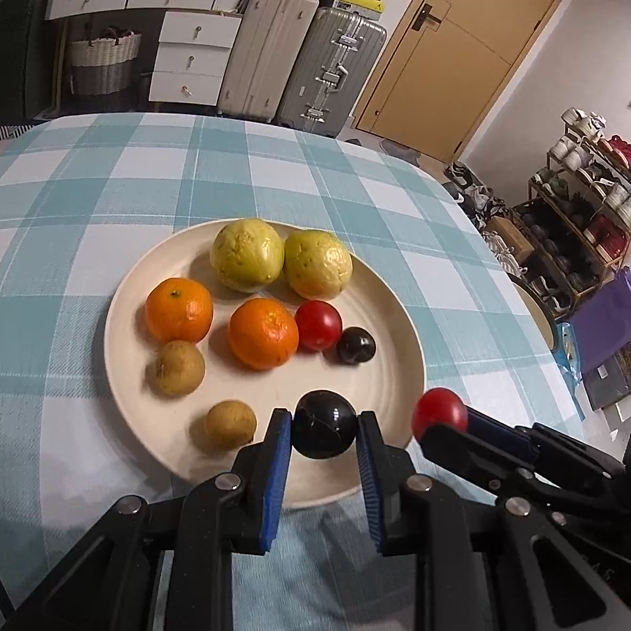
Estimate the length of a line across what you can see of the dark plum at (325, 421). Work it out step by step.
True span ≈ 2.6 cm
Endpoints: (325, 390), (325, 459)
Span in pixels = 459 - 390 = 69 px
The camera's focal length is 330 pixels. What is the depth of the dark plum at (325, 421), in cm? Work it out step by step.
Depth = focal length * true span / span in pixels = 330 * 2.6 / 69 = 12.4 cm
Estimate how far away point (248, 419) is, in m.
0.15
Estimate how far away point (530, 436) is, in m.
0.15
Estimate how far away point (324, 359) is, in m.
0.21
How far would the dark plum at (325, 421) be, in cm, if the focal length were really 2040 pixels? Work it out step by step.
Depth = focal length * true span / span in pixels = 2040 * 2.6 / 69 = 76.9 cm
